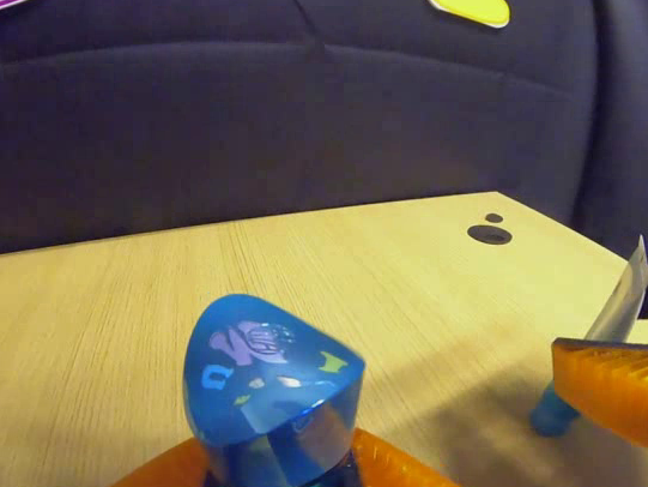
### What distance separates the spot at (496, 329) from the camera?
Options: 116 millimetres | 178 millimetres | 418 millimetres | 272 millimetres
272 millimetres

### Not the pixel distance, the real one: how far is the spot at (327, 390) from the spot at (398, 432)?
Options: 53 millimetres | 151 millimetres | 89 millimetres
151 millimetres

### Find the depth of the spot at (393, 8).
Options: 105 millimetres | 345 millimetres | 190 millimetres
345 millimetres

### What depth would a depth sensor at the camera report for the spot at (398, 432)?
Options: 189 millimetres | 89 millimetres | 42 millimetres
189 millimetres

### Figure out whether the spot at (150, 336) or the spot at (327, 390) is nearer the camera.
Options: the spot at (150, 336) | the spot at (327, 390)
the spot at (327, 390)

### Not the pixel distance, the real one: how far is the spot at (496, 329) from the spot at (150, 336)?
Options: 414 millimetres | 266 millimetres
266 millimetres

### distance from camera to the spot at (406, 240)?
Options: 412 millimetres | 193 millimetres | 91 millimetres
412 millimetres

